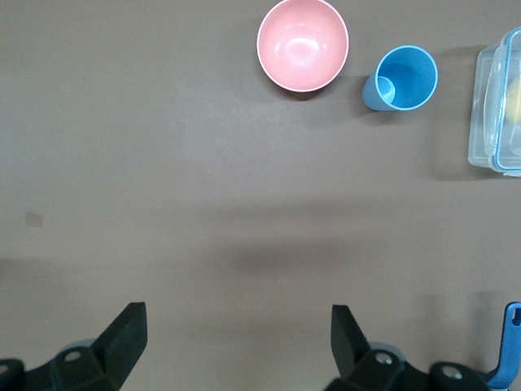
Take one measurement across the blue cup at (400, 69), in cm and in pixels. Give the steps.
Physical span ≈ 9.5 cm
Edge pixels: (400, 46), (400, 110)
Apparent span = 110 - 46 = 64 px
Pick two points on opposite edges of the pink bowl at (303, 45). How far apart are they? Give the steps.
Physical span ≈ 13.6 cm
Edge pixels: (256, 46), (348, 46)
Apparent span = 348 - 256 = 92 px
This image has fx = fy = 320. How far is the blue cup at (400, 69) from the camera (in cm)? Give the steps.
Depth = focal length * physical span / apparent span = 320 * 9.5 / 64 = 47.5 cm
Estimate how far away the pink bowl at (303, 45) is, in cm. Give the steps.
Depth = focal length * physical span / apparent span = 320 * 13.6 / 92 = 47.3 cm
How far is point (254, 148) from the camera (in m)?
0.536
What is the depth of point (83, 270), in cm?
56.7
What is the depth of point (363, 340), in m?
0.117
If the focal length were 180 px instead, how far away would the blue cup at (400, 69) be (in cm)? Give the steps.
Depth = focal length * physical span / apparent span = 180 * 9.5 / 64 = 26.7 cm
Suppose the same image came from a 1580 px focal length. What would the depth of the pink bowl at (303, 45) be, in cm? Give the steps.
Depth = focal length * physical span / apparent span = 1580 * 13.6 / 92 = 233.6 cm
